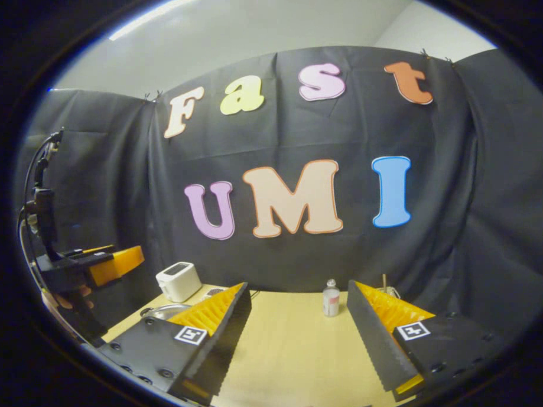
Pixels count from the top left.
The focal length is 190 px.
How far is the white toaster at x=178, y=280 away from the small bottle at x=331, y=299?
Roughly 27.3 inches
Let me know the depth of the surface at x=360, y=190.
Roughly 25.5 inches
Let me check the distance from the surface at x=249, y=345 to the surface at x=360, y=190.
Roughly 29.8 inches
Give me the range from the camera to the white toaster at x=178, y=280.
Roughly 30.0 inches
